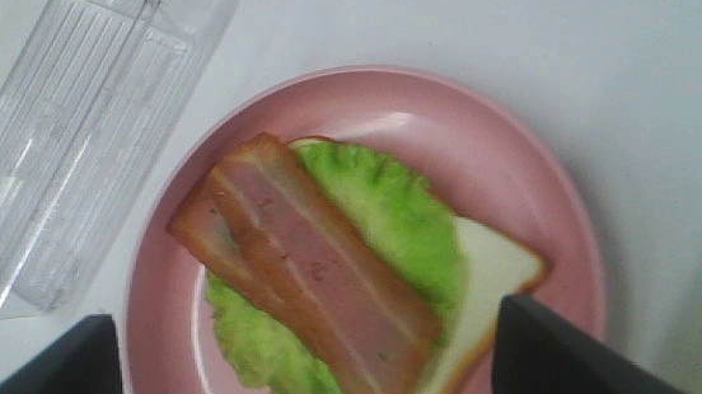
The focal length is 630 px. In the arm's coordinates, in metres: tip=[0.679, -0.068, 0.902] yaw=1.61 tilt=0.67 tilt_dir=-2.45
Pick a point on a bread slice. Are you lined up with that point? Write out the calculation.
Bread slice: at (502, 266)
Where the gripper would land if lowered vertically: (446, 316)
Error right in the picture ≈ 0.022 m
Error up in the picture ≈ 0.019 m
Picture right, in the arm's axes = (cos(yaw), sin(yaw)) = (cos(1.61), sin(1.61)) = (-0.039, 0.999)
Picture up, in the arm's axes = (-sin(yaw), cos(yaw)) = (-0.999, -0.039)
Move = error right * picture right + error up * picture up = 0.022 * (-0.039, 0.999) + 0.019 * (-0.999, -0.039) = (-0.020, 0.021) m
New position = tip + move = (0.679, -0.068) + (-0.020, 0.021) = (0.659, -0.047) m
Length of the move = sqrt((-0.020)^2 + 0.021^2) = 0.029 m
Lined up (within 0.02 m)? 0.029 >= 0.02, so no
